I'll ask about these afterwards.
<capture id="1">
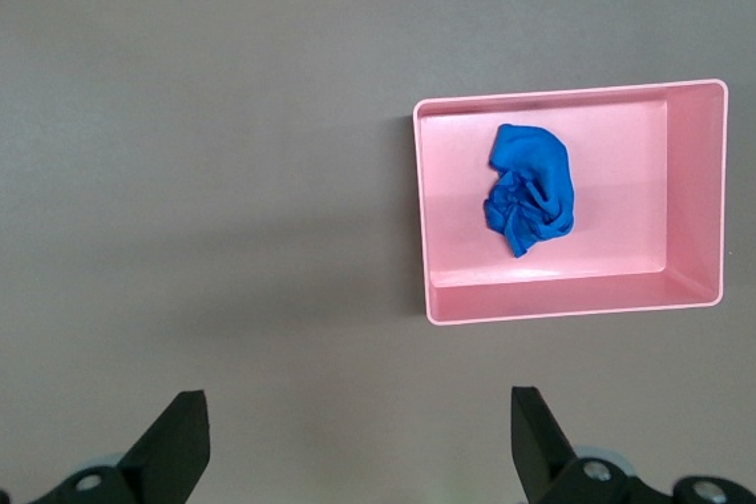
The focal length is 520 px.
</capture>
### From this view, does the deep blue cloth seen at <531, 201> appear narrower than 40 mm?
No.

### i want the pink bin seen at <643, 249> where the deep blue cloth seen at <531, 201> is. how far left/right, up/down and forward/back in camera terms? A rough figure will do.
152 mm left / 59 mm up / 40 mm back.

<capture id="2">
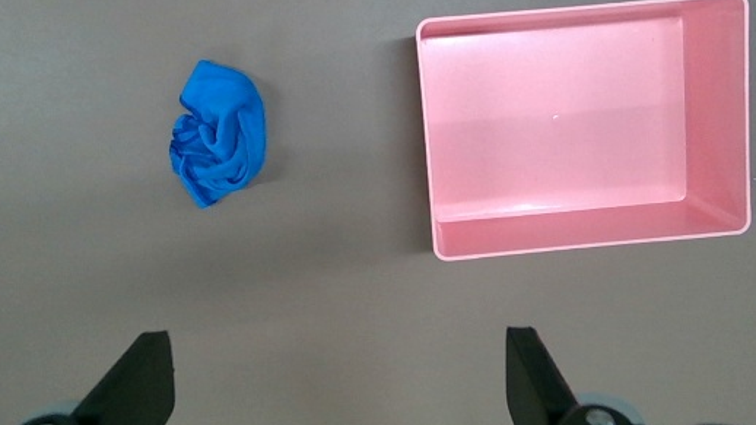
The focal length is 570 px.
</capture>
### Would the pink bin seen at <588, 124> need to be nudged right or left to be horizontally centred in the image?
Left.

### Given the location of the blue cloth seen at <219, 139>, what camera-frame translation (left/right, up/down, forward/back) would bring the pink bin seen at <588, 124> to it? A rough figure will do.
407 mm left / 16 mm down / 47 mm back.

